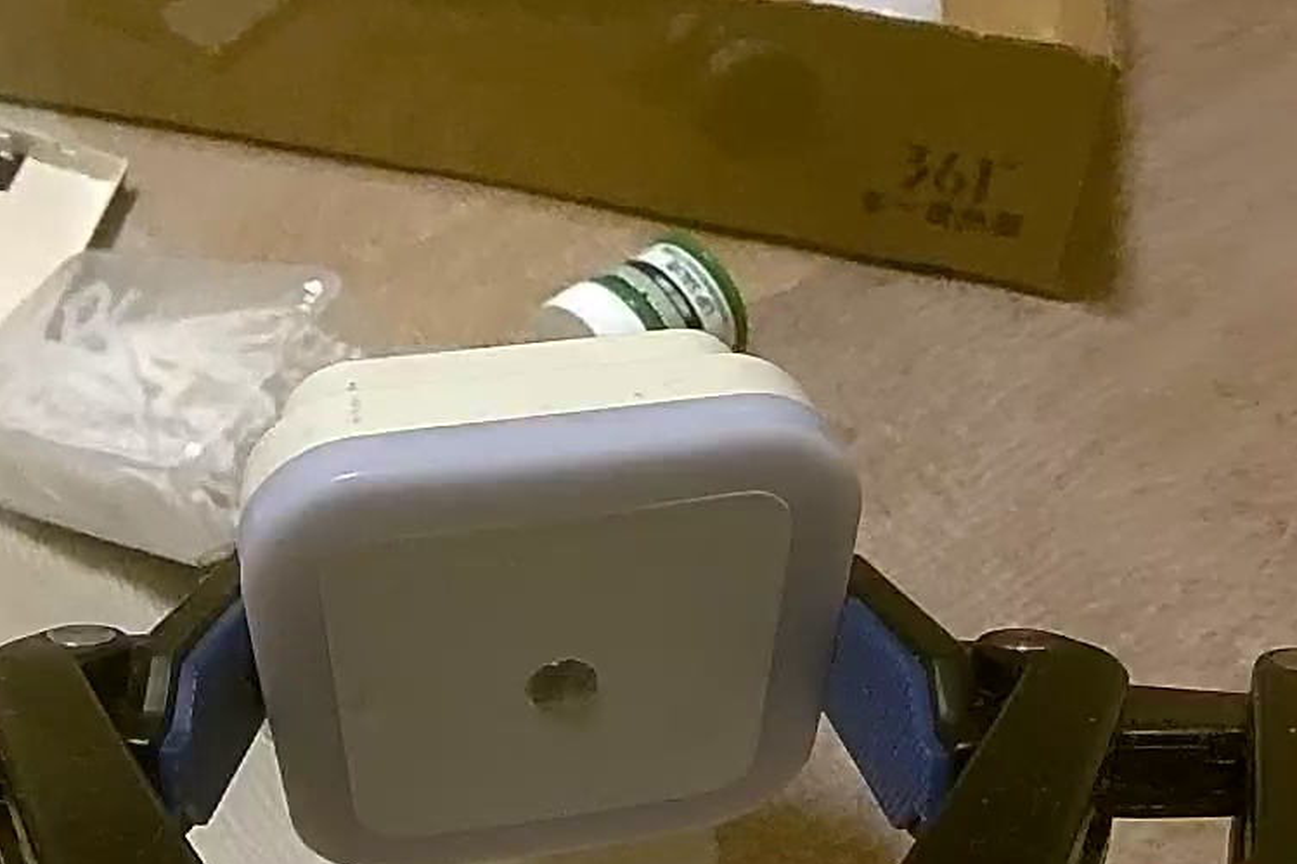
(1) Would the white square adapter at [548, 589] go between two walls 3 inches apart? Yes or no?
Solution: Yes.
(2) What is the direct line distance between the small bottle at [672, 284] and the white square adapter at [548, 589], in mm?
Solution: 150 millimetres.
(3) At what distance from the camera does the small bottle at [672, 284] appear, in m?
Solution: 0.254 metres.
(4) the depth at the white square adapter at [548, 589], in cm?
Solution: 10.7 centimetres.
